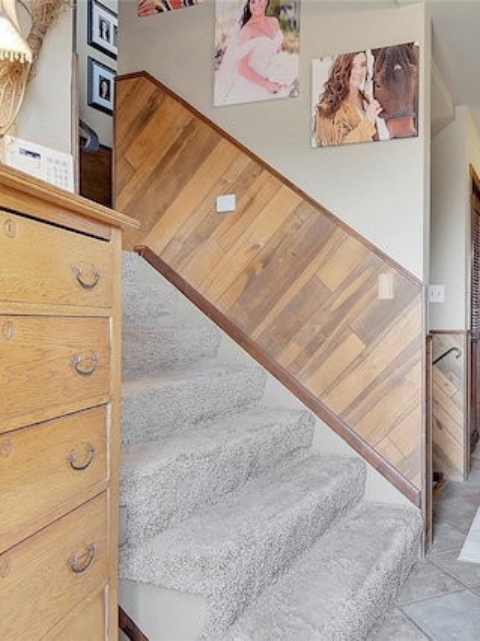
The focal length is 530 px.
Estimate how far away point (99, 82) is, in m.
3.116
